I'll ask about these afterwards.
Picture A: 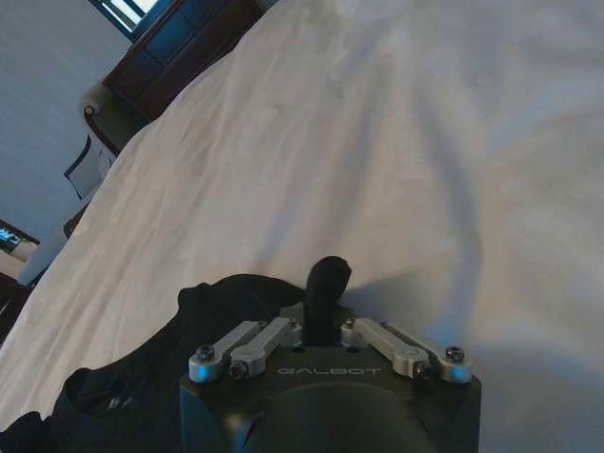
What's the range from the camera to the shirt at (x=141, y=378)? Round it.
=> About 30 cm from the camera.
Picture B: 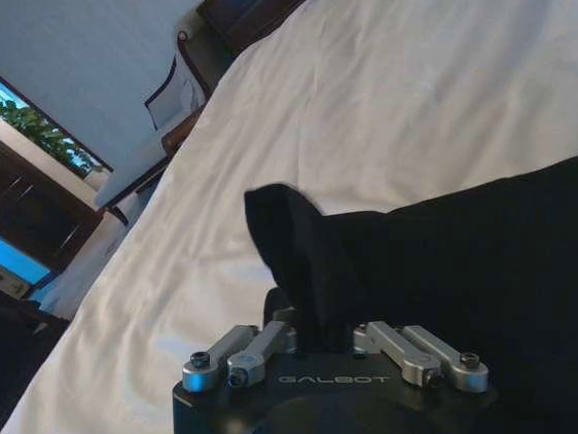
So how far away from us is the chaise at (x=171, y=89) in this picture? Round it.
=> Roughly 363 cm from the viewpoint.
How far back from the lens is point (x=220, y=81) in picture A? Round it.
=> Approximately 91 cm.
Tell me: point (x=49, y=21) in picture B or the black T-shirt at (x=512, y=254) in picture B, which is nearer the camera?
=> The black T-shirt at (x=512, y=254) in picture B is closest.
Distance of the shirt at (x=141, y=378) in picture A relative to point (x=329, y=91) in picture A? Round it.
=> It's about 34 cm.
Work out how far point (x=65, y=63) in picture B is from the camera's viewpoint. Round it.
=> About 371 cm from the camera.
